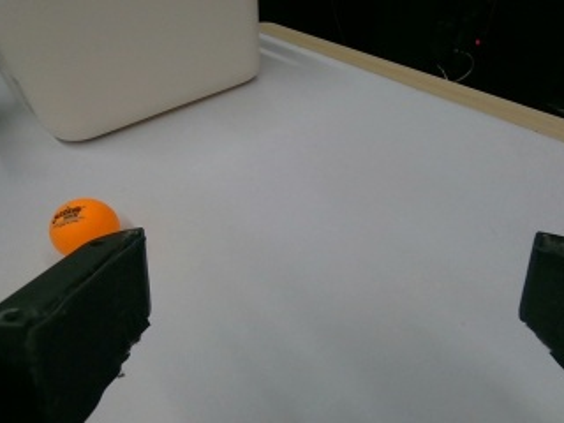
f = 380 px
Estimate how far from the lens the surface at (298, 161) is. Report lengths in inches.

13.1

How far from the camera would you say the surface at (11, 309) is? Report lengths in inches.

2.3

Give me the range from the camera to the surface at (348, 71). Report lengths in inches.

18.7

